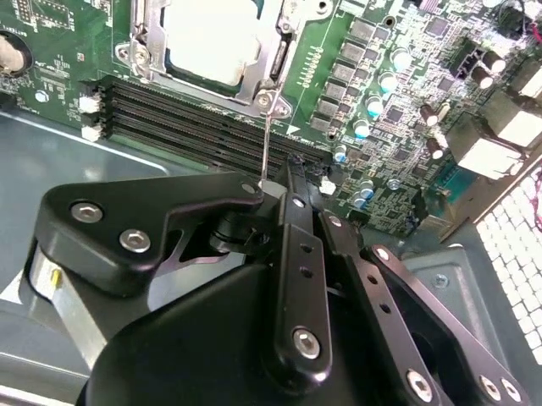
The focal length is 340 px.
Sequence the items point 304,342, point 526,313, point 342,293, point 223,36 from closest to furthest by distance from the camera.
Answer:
point 304,342
point 342,293
point 526,313
point 223,36

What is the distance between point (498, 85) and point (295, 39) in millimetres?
103

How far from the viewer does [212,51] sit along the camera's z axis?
0.555 feet

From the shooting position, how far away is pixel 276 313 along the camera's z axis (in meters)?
0.066

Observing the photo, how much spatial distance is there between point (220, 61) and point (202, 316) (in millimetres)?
143

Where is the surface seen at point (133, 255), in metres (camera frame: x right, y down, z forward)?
(-0.027, 0.011, 0.068)

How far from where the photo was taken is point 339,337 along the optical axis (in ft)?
0.250

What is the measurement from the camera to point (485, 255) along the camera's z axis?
16.5cm

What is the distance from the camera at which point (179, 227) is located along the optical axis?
9.2cm

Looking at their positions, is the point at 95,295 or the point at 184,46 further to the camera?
the point at 184,46

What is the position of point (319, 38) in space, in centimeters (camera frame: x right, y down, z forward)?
(2.5, -8.0, 16.5)

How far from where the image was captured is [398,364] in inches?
2.59

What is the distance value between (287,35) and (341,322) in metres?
0.137

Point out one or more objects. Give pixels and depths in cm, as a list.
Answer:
- cpu cover (151, 35): 16.9 cm

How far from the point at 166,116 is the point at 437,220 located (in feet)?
0.568

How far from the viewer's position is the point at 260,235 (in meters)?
0.112

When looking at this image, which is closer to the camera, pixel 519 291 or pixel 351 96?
pixel 519 291

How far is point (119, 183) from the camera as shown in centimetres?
8.5
